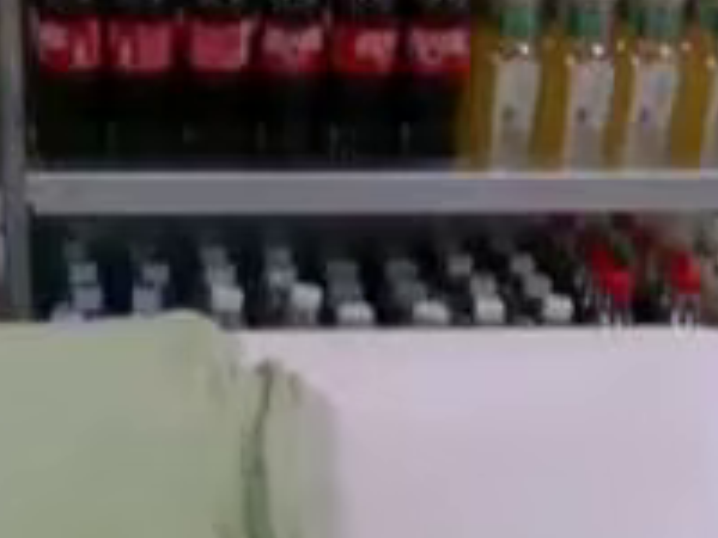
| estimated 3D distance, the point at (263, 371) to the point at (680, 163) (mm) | 786 |
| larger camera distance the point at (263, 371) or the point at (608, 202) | point at (608, 202) |
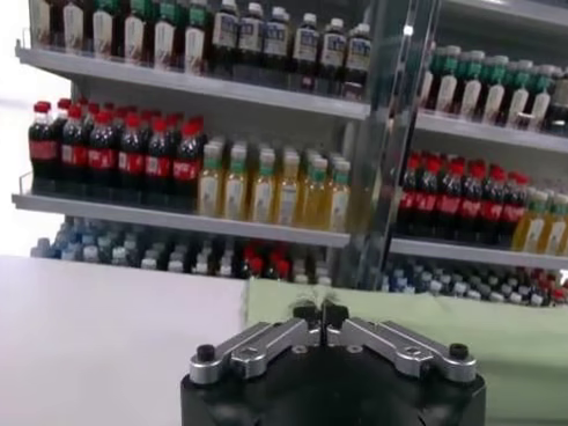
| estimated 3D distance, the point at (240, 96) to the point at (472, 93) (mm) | 650 |
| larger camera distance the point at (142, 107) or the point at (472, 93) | point at (142, 107) |
